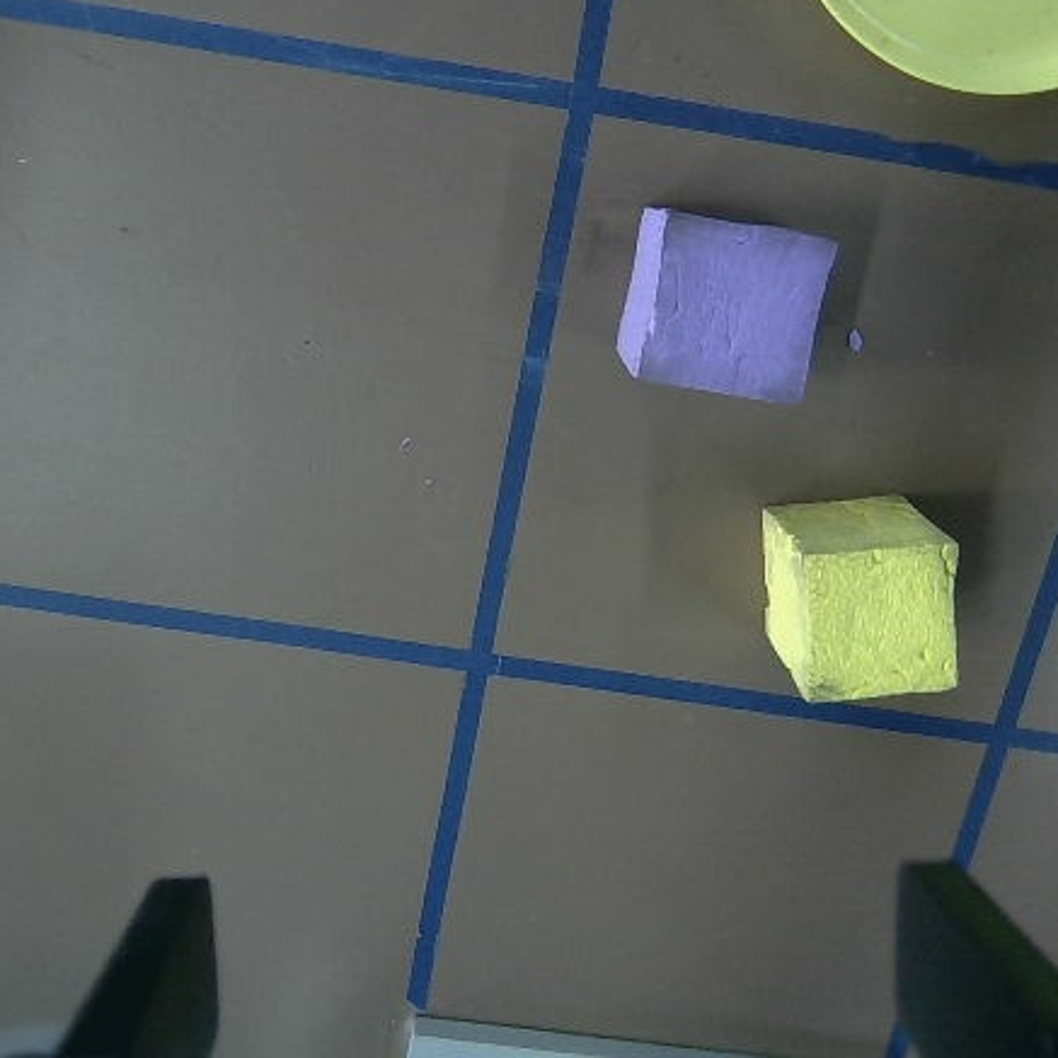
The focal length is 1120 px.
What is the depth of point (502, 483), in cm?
47.0
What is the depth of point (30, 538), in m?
0.478
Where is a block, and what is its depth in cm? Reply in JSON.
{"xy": [858, 572], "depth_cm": 41.5}
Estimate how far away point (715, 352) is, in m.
0.392
